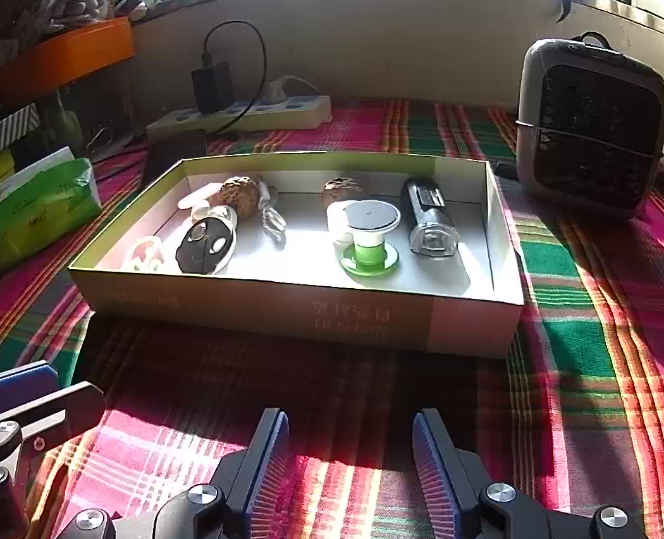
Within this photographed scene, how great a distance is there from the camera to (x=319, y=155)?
0.918ft

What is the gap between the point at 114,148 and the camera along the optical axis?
535 millimetres

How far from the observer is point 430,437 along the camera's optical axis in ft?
0.320

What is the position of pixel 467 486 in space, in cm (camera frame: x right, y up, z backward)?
(3.1, -4.9, -7.5)

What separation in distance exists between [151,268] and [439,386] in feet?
0.580

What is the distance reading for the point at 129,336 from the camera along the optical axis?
0.647ft

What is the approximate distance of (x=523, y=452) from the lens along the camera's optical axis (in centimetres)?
12.8

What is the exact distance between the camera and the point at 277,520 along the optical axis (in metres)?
0.117

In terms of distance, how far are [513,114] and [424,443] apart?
533mm

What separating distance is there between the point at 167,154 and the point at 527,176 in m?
0.370

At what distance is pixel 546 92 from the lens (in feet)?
0.745

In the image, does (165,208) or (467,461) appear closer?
(467,461)

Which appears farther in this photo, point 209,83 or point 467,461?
point 209,83

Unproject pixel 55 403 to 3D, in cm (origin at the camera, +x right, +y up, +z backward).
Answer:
(-10.2, -4.5, -11.0)

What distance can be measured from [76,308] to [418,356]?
222 millimetres

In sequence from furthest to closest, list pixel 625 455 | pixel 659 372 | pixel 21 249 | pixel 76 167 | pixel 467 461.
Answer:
pixel 76 167 → pixel 21 249 → pixel 659 372 → pixel 625 455 → pixel 467 461

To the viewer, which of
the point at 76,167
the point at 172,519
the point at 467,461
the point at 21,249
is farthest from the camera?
the point at 76,167

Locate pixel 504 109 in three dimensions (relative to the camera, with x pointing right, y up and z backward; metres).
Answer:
(0.249, 0.246, -0.504)

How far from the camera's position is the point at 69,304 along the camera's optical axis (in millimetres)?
230

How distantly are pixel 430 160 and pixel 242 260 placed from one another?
0.145m

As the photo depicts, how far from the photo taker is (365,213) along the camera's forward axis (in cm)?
21.0

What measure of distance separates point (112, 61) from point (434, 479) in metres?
0.670
